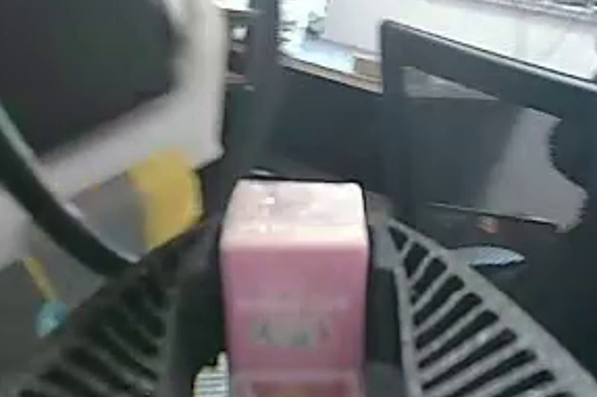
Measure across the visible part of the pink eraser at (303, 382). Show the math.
True span ≈ 1.7 cm
Opposite edges: (229, 382), (365, 382)
Span in pixels = 365 − 229 = 136 px
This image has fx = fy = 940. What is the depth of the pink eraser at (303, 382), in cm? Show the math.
Distance = focal length × true span ÷ span in pixels = 940 × 1.7 ÷ 136 = 11.8 cm
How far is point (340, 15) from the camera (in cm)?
324.1
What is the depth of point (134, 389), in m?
0.092
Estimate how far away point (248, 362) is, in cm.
11.8
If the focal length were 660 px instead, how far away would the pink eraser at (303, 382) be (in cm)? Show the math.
Distance = focal length × true span ÷ span in pixels = 660 × 1.7 ÷ 136 = 8.2 cm
